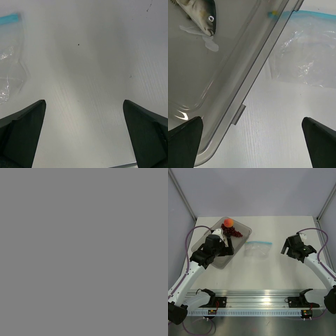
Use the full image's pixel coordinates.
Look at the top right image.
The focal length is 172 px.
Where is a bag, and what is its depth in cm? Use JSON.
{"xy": [314, 53], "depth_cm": 39.3}
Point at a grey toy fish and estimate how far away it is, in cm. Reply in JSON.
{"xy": [200, 7], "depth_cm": 29.8}
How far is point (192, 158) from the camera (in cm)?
12.4
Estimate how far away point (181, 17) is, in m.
0.332
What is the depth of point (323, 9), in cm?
39.9
